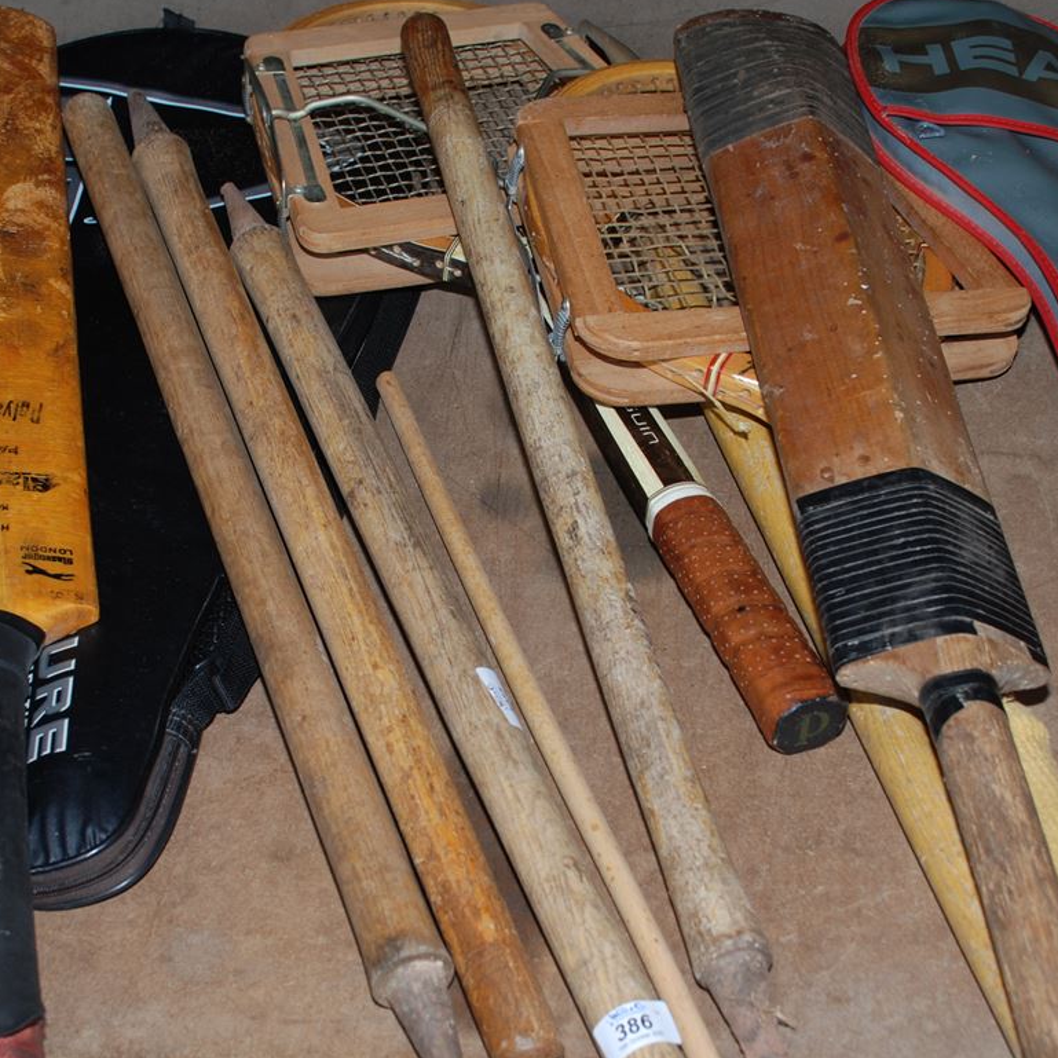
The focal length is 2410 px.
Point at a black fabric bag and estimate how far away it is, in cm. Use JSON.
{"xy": [146, 531], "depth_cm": 134.5}
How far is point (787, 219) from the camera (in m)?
1.308
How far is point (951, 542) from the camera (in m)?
1.161
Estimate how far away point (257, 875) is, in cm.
123.6
